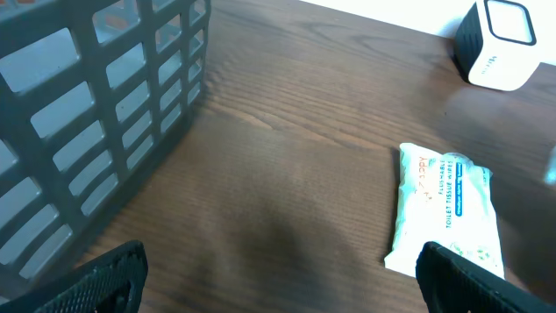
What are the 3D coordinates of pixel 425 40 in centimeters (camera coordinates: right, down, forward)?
(26.0, -20.4, 49.6)

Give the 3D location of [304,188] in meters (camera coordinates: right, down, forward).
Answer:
(0.024, 0.028, 0.255)

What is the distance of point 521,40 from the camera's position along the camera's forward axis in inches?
15.33

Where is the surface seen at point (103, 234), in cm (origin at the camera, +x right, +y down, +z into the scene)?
(-12.4, 5.5, 20.1)

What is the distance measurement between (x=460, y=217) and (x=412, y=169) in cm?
5.3

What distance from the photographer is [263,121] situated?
300 mm

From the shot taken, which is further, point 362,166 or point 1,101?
point 362,166

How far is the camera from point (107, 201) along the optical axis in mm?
179

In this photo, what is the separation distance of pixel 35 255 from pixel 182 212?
0.09 meters

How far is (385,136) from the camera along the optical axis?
316mm

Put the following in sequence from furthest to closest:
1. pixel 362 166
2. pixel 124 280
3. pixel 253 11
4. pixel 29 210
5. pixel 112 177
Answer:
pixel 253 11 > pixel 362 166 > pixel 112 177 > pixel 29 210 > pixel 124 280

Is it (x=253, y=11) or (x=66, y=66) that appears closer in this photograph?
(x=66, y=66)

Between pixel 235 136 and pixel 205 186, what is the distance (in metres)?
0.06

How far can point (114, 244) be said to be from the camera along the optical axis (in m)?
0.20

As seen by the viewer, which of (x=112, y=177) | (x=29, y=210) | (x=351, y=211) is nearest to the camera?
(x=29, y=210)

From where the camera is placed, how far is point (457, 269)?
7.3cm

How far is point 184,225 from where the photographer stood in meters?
0.21

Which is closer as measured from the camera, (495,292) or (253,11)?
(495,292)

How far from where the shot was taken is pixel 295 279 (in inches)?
7.99

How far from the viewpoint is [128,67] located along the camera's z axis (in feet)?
0.48

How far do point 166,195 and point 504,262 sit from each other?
28.8 cm

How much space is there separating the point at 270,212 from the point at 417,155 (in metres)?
0.14
